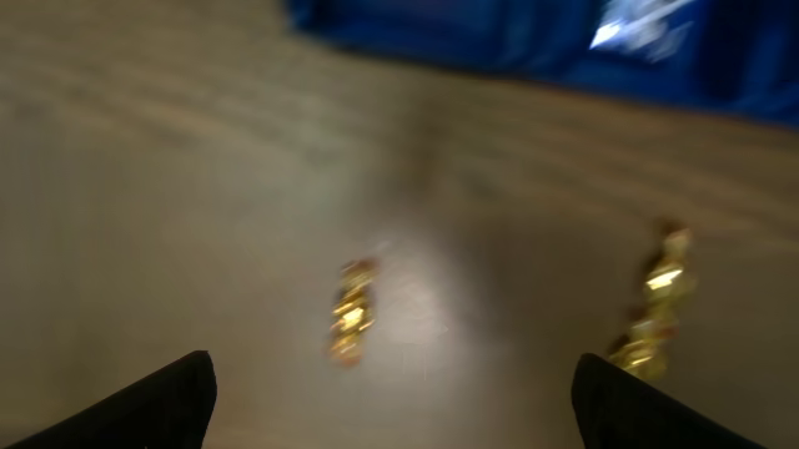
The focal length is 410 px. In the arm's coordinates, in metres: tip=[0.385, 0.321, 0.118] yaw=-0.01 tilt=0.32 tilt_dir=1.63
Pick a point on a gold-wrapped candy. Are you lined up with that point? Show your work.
Gold-wrapped candy: at (353, 316)
Going straight down, the gripper lands at: (406, 241)
Gap right in the picture ≈ -0.030 m
Gap up in the picture ≈ -0.045 m
Picture right, in the arm's axes = (cos(yaw), sin(yaw)) = (cos(-0.01), sin(-0.01)) = (1.000, -0.010)
Picture up, in the arm's axes = (-sin(yaw), cos(yaw)) = (0.010, 1.000)
Move = gap right * picture right + gap up * picture up = -0.030 * (1.000, -0.010) + (-0.045) * (0.010, 1.000) = (-0.030, -0.045) m
Goal = tip + move = (0.385, 0.321) + (-0.030, -0.045) = (0.355, 0.276) m
Distance to move = sqrt((-0.030)^2 + (-0.045)^2) = 0.054 m
Lined up (within 0.02 m)? 0.054 >= 0.02, so no
